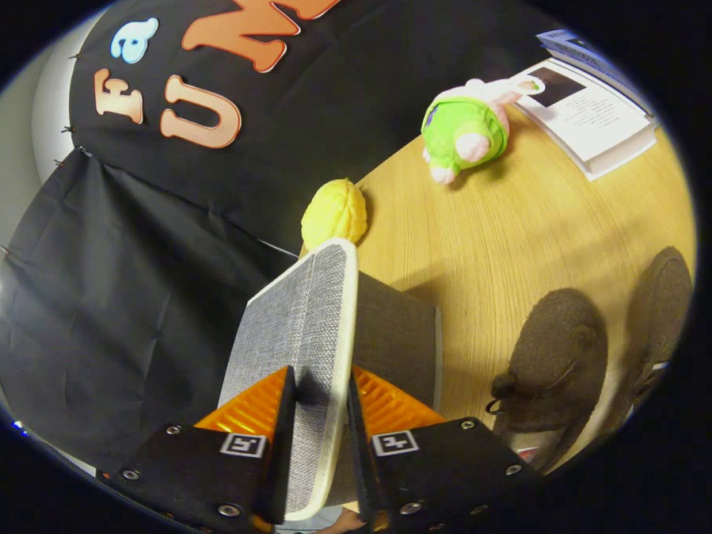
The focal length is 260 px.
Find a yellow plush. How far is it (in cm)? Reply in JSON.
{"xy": [335, 211], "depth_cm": 47.2}
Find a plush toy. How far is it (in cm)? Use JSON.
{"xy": [466, 124], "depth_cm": 21.7}
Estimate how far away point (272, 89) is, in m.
0.50
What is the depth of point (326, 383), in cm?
12.4
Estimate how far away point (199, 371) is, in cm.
83.7
